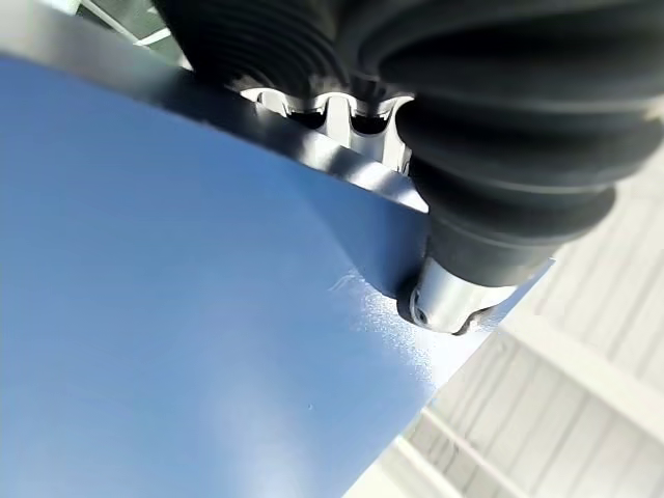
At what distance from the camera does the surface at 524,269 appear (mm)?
76 mm.
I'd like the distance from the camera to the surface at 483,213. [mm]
64 mm.
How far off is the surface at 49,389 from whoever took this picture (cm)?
8.5 cm.
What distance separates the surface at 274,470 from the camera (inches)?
5.6 in.
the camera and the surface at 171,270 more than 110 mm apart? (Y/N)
N.
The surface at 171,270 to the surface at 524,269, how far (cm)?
8.5 cm.
